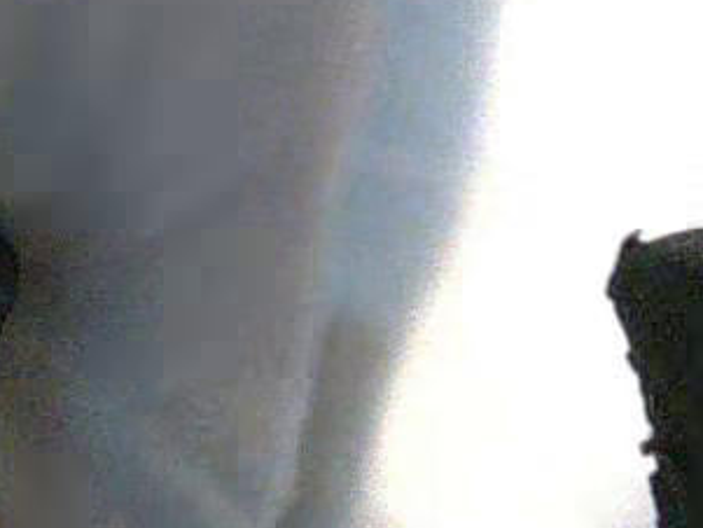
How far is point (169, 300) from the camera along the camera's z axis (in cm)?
11.4

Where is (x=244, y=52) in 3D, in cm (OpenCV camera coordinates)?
(-1.2, -2.3, 10.3)

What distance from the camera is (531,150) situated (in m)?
0.164

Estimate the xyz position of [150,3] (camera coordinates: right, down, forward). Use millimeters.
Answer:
(-20, -26, 91)

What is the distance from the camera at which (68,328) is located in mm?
108

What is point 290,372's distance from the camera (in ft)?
0.424

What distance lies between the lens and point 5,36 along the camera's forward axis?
0.081 meters

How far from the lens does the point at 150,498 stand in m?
0.121

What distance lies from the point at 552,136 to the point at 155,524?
91mm

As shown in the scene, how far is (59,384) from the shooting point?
0.110 meters

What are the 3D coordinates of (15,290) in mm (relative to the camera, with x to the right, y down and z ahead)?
(-33, 3, 92)

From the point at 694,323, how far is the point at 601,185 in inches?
2.89

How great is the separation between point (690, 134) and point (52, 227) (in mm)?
110

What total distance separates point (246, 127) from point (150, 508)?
0.164 feet

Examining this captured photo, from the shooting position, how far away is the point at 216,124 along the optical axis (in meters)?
0.106

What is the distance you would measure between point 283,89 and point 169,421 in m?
0.044

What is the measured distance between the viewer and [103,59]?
0.298 feet
